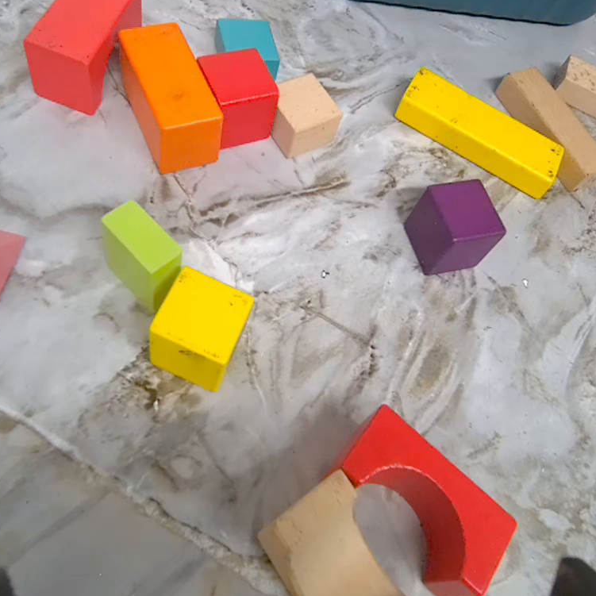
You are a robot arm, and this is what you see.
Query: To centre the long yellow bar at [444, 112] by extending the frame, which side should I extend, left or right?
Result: Right.
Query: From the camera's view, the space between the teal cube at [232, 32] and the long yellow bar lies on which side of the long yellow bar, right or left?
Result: Left.
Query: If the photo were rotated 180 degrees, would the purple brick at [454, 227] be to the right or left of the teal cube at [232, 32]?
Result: Left.
